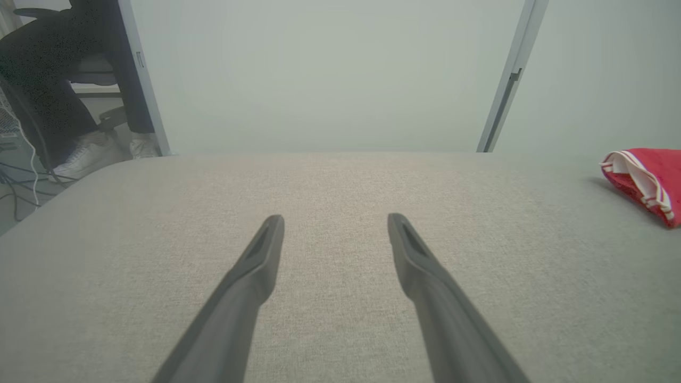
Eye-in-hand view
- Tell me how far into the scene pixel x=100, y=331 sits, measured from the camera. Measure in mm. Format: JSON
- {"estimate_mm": 188}
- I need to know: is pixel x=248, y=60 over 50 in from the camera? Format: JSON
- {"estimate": false}
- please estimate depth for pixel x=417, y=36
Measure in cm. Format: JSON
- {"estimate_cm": 63.1}
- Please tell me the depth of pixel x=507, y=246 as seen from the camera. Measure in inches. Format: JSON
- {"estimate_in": 10.8}
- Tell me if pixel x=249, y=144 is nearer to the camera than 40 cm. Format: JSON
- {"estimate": false}
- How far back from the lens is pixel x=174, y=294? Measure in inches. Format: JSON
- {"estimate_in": 8.5}
